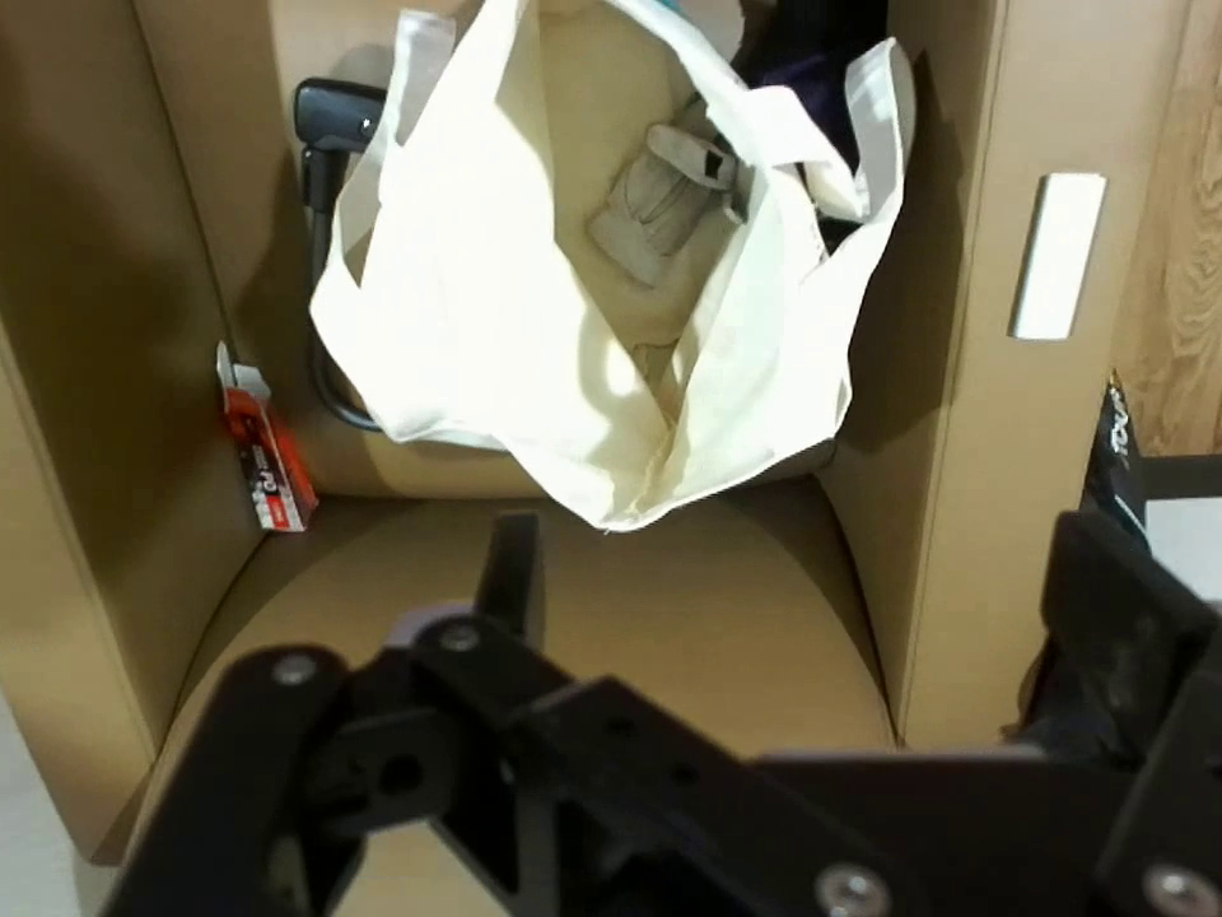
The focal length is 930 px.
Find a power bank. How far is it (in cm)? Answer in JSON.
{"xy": [1058, 259], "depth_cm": 52.1}
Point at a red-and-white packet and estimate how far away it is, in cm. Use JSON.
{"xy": [271, 460], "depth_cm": 84.7}
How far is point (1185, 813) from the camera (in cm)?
7.8
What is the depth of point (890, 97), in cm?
50.5
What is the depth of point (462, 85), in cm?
41.2
